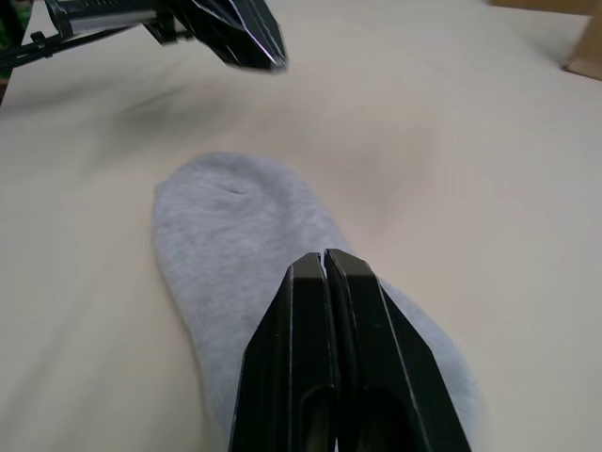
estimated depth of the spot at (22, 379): 15 centimeters
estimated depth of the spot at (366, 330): 6 centimeters
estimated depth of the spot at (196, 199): 20 centimeters
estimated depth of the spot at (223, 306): 15 centimeters
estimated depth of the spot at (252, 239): 17 centimeters
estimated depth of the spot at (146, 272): 17 centimeters
